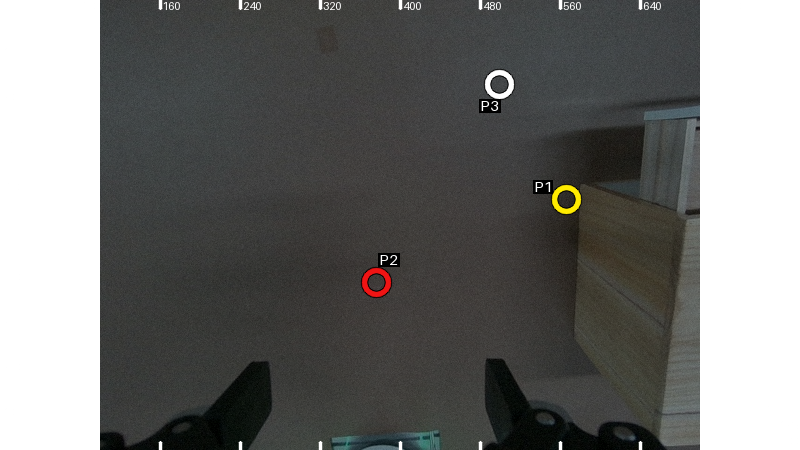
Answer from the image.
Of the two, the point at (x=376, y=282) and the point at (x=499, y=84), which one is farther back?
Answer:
The point at (x=376, y=282)
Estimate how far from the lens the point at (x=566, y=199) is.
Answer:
About 519 millimeters
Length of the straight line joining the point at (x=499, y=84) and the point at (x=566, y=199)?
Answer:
About 187 millimeters
